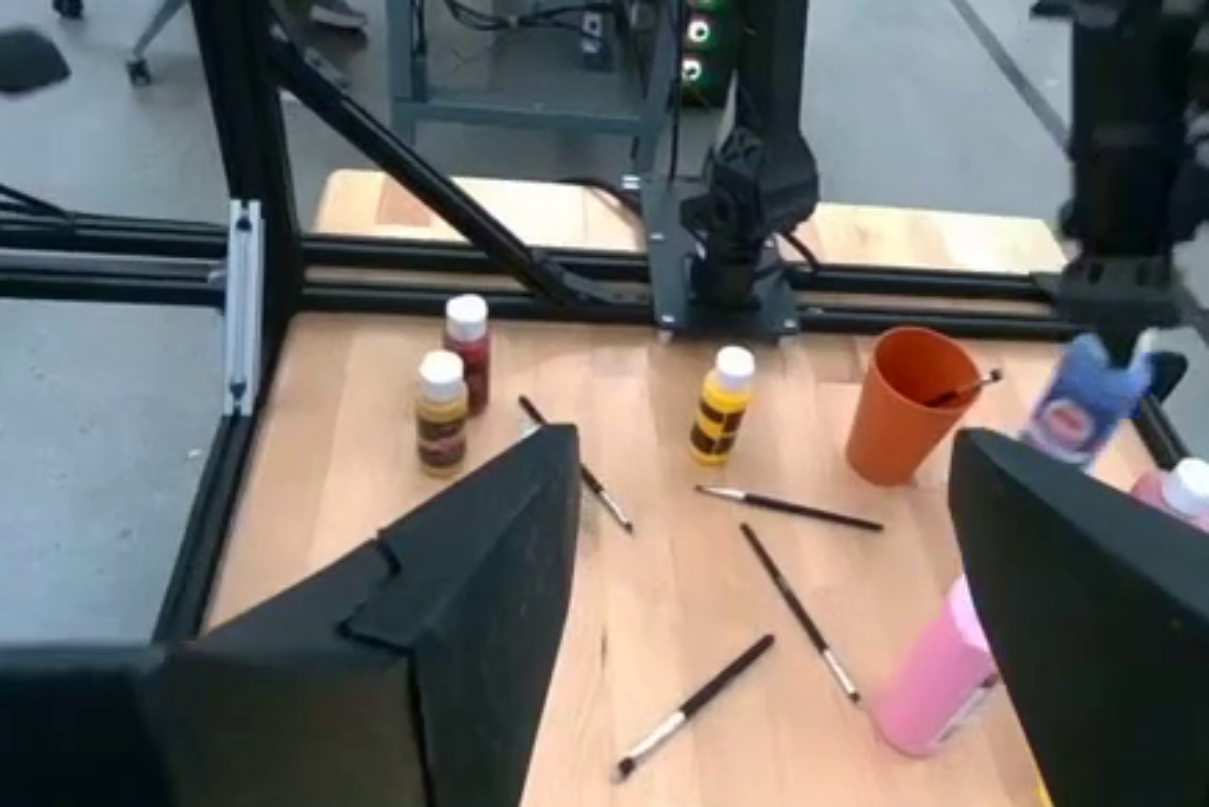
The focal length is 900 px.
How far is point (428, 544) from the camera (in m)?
0.073
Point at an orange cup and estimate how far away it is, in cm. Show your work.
Location: (922, 364)
Opposite edges: (893, 482), (936, 333)
Span in the image = √((936 - 893)² + (482 - 333)²) = 155 px
True span ≈ 11.7 cm
Distance = focal length × true span / span in the image = 900 × 11.7 / 155 = 67.9 cm
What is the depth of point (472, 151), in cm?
226.4
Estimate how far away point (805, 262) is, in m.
0.843
